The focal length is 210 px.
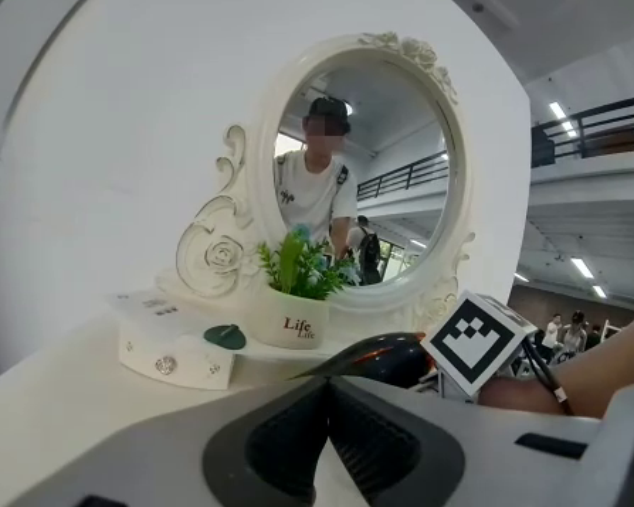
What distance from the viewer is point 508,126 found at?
55.6cm

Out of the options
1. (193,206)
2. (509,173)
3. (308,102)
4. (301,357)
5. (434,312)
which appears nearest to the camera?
(301,357)

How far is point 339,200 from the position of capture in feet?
1.419

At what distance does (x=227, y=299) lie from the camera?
371 millimetres

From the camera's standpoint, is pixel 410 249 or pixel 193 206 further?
pixel 410 249

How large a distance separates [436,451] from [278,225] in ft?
1.202

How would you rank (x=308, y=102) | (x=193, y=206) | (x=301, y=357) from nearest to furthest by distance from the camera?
(x=301, y=357) < (x=193, y=206) < (x=308, y=102)

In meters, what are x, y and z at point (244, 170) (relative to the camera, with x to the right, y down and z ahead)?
(-0.127, -0.147, 0.359)

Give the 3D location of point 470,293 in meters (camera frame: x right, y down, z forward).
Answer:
(0.132, 0.033, 0.156)

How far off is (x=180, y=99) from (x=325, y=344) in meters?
0.517

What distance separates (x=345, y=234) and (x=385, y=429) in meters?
0.394

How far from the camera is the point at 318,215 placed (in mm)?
414

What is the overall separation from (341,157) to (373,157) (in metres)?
0.083

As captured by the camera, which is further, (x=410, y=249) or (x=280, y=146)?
(x=410, y=249)

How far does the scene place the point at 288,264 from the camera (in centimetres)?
32.4

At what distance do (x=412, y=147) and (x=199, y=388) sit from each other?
2.162ft

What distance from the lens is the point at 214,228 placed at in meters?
0.357

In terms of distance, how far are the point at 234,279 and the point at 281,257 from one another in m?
0.109

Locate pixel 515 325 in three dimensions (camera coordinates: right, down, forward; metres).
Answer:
(0.150, 0.052, 0.118)

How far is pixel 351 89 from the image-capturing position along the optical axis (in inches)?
16.44

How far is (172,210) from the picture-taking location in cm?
33.7

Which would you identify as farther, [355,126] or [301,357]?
[355,126]

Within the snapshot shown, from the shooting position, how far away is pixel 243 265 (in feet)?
1.218
